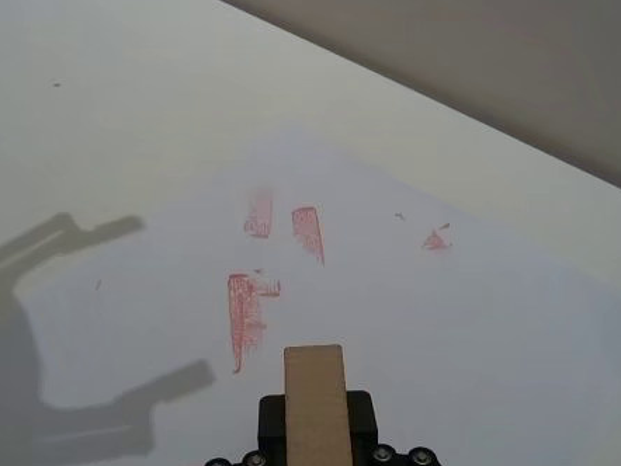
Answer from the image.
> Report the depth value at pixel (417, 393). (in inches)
8 inches
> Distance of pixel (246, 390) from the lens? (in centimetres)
21 centimetres
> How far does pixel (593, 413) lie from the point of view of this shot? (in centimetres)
21 centimetres
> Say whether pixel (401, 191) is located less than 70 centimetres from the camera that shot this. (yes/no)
Yes
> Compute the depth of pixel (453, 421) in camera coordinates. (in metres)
0.21 metres
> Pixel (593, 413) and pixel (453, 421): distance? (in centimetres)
6 centimetres
